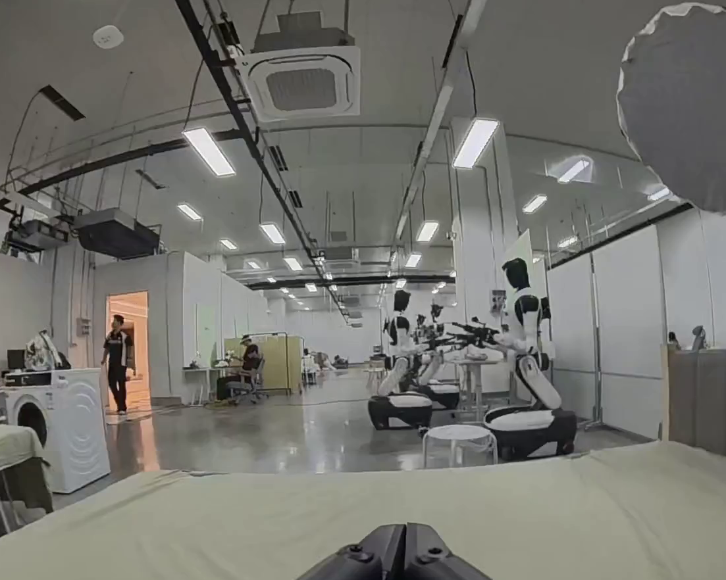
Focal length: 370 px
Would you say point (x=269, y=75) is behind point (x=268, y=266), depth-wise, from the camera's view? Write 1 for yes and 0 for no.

0

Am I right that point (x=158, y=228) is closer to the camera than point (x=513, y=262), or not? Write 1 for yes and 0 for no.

0

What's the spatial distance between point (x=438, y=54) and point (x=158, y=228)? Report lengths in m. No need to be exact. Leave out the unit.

6.4

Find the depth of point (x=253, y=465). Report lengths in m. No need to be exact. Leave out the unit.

2.8

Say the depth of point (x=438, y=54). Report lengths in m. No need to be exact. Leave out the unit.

5.0

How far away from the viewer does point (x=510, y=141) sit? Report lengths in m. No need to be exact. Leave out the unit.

7.3

